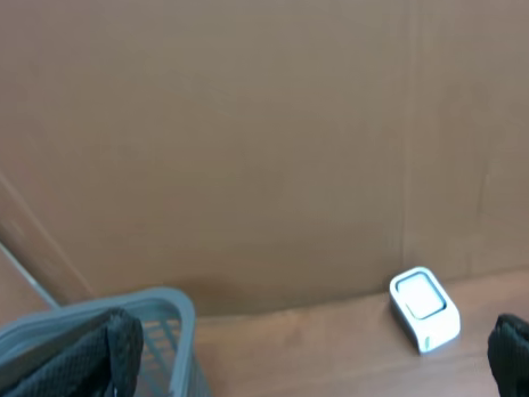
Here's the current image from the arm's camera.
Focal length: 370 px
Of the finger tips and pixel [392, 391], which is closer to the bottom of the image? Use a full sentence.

Pixel [392, 391] is closer to the bottom edge than the finger tips.

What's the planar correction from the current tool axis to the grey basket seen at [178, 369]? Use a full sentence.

To line the gripper up with the grey basket seen at [178, 369] in its own frame, it should move 14.6 centimetres to the left and 27.9 centimetres down.

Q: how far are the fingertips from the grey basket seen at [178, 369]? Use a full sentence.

The gap from the gripper tips to the grey basket seen at [178, 369] is around 38.1 centimetres.

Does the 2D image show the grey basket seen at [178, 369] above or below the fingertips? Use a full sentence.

In the 2D image, the grey basket seen at [178, 369] is below the fingertips.

